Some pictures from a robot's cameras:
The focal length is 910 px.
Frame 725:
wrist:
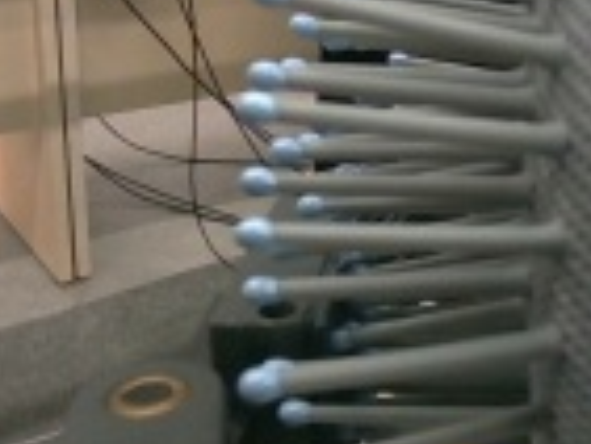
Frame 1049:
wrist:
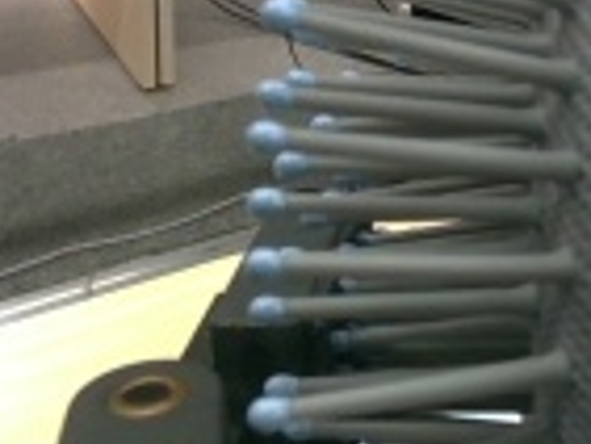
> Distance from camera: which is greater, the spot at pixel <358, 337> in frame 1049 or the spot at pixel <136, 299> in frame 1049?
the spot at pixel <136, 299> in frame 1049
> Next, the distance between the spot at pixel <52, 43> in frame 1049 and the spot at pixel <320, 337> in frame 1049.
1.85 m
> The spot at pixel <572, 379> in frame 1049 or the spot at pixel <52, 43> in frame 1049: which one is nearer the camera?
the spot at pixel <572, 379> in frame 1049
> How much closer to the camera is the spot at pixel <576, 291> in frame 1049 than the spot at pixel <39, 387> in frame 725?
1.53 m
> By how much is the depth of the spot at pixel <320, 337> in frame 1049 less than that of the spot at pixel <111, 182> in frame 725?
2.09 m
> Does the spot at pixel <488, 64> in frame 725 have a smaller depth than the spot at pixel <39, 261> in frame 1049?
yes
